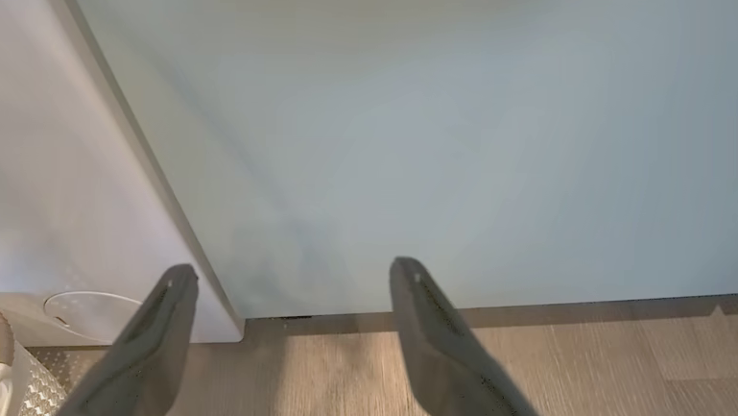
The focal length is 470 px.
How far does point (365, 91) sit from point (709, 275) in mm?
329

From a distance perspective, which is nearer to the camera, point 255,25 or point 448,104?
point 255,25

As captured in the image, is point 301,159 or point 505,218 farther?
point 505,218

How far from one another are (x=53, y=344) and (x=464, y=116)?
0.446m

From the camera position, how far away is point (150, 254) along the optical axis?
31.3cm

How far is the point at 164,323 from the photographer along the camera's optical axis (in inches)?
3.12

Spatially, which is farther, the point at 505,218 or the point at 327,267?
the point at 327,267

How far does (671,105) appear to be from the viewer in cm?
24.7

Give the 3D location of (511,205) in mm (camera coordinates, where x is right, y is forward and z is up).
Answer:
(85, 299, 1)

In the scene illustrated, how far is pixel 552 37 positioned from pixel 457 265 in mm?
181

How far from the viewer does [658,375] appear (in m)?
0.461

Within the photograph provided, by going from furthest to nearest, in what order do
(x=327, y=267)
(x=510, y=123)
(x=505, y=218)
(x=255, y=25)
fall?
(x=327, y=267)
(x=505, y=218)
(x=510, y=123)
(x=255, y=25)

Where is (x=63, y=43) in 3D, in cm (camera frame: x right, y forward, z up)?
(-13.1, 18.5, 7.2)

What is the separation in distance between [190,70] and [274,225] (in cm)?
12.2

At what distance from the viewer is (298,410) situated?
0.429 metres

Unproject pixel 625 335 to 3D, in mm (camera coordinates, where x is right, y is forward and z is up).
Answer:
(245, 483, -124)

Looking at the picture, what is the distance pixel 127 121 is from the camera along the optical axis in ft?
0.751

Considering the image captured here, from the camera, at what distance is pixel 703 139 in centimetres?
26.9

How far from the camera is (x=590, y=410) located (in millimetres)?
441

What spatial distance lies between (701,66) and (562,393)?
1.058 ft

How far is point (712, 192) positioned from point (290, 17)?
27.3cm

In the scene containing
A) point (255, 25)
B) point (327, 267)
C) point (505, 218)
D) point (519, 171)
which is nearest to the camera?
point (255, 25)

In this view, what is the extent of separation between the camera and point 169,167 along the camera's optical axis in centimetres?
24.6
